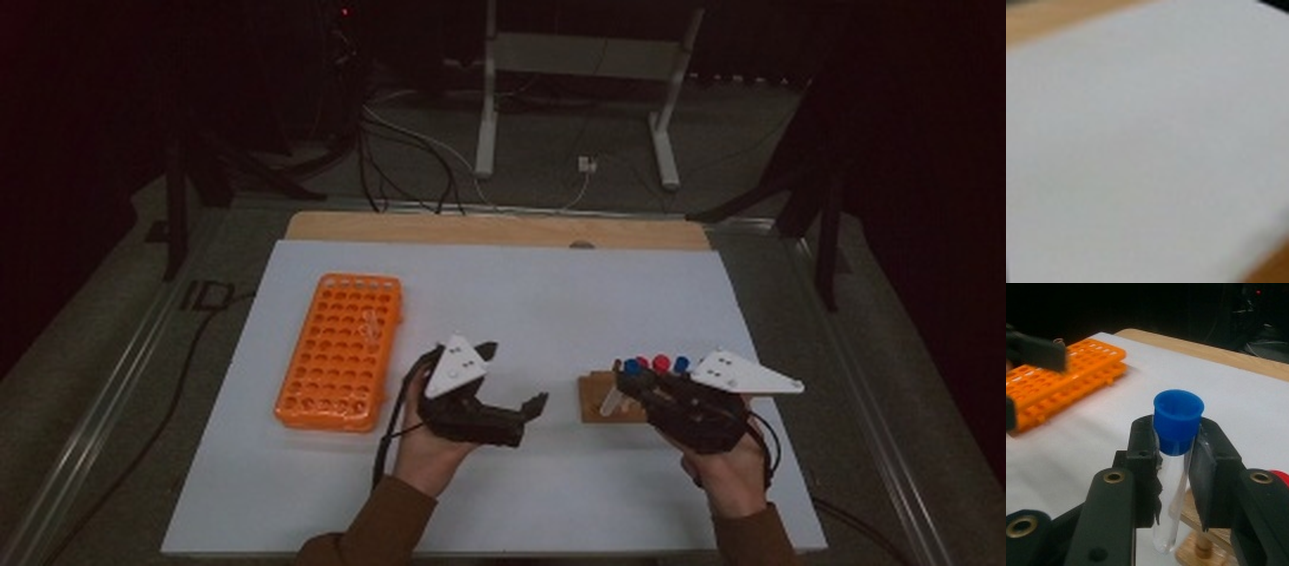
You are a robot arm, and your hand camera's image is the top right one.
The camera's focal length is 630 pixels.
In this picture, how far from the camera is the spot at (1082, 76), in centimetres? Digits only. 44
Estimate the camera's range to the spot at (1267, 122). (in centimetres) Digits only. 41
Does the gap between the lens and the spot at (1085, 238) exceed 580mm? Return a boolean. false
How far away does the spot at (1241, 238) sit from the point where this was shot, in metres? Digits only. 0.31
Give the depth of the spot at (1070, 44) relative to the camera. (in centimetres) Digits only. 49
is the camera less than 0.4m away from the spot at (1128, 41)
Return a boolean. false
